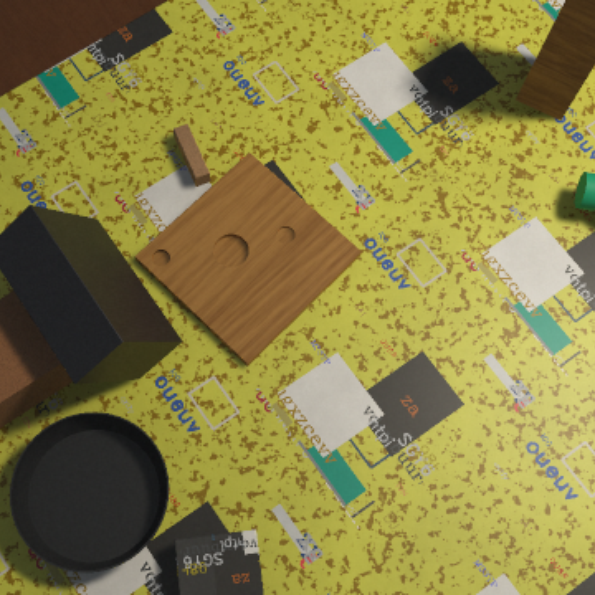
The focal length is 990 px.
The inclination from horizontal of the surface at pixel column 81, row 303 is 28 degrees.
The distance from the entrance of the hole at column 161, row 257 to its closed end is 5 mm.
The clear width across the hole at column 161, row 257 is 15 mm.
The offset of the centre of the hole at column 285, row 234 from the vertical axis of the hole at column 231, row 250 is 47 mm.
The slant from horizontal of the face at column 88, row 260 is 62 degrees.
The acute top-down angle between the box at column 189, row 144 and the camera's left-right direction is 66 degrees.
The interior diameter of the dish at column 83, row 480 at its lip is 113 mm.
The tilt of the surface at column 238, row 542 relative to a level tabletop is 0 degrees.
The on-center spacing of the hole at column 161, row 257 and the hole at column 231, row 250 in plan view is 57 mm.
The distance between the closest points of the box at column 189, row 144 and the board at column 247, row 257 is 6 mm.
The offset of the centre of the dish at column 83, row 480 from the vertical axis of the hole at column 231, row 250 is 221 mm.
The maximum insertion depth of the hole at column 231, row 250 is 6 mm.
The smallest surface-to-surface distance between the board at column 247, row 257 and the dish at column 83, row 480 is 96 mm.
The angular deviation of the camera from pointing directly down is 20 degrees.
